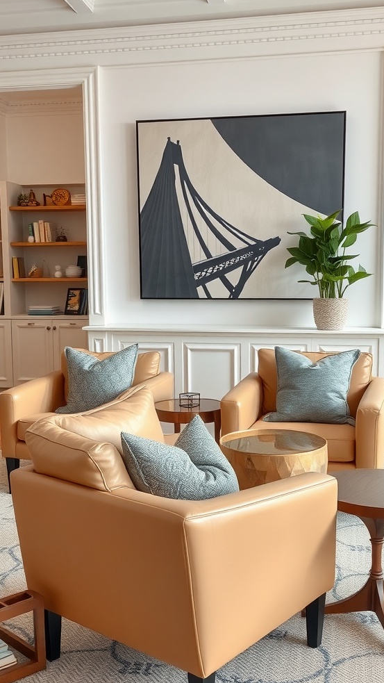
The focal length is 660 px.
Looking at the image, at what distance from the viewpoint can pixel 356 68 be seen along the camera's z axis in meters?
4.46

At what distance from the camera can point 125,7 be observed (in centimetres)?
451

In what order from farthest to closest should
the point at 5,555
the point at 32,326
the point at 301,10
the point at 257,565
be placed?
1. the point at 32,326
2. the point at 301,10
3. the point at 5,555
4. the point at 257,565

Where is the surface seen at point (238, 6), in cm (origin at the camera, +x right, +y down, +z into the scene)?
(31, -223, 441)

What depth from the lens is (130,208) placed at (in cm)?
488

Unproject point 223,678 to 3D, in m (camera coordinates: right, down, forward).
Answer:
(0.10, 1.04, 2.03)

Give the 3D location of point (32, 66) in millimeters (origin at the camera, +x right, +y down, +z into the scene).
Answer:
(-1174, -2022, 4864)

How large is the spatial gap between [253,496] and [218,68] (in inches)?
145

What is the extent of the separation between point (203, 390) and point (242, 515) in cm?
298

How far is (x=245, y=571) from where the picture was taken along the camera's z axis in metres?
1.75

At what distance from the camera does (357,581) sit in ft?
8.70

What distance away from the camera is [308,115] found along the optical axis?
14.8ft

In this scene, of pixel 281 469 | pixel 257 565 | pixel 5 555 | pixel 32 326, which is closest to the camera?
pixel 257 565

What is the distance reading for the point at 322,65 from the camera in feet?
14.7

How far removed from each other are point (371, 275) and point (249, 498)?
3100 mm

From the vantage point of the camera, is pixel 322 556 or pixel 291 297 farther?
pixel 291 297

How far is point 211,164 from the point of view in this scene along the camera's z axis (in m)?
4.69

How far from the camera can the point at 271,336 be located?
4.53 metres

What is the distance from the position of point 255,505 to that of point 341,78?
362cm

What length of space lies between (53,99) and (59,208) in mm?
1061

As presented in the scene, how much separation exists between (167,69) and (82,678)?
3.99 m

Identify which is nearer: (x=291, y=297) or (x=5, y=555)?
(x=5, y=555)
